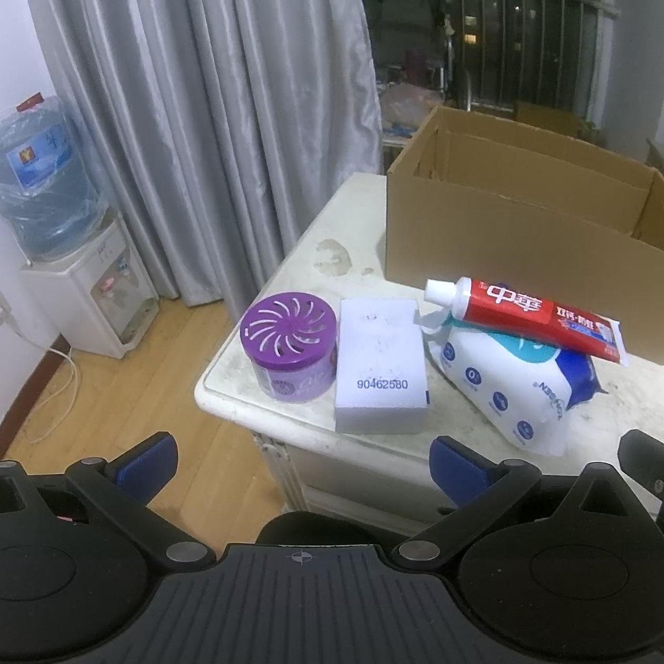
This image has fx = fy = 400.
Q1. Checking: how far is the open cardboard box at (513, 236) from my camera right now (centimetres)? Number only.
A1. 25.4

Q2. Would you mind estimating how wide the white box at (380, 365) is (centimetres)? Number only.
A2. 5.4

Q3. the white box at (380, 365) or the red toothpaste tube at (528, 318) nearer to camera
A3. red toothpaste tube

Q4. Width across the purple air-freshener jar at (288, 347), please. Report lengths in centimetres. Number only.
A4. 5.8

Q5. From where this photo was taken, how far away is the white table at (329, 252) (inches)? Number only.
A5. 14.8

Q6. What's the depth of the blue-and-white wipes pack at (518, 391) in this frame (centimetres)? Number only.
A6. 20.4

